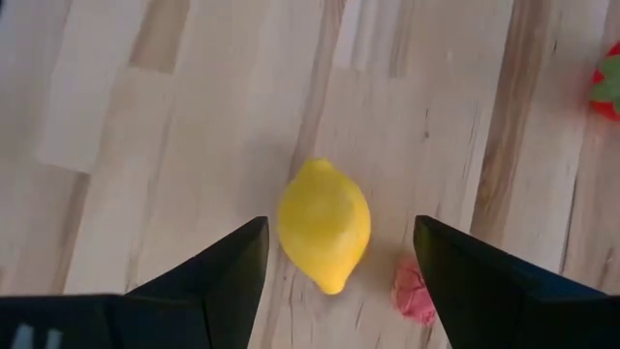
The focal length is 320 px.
Suppose the camera sits at the origin with axes x right, y up, z backward. Where, in meters, is the small pink berry?

(0.045, -0.052, -0.142)

How far and in which direction is the yellow lemon from the gripper's fingertips? Give it as x, y, z in meters using camera axes x right, y up, z backward.

(-0.006, -0.002, -0.022)

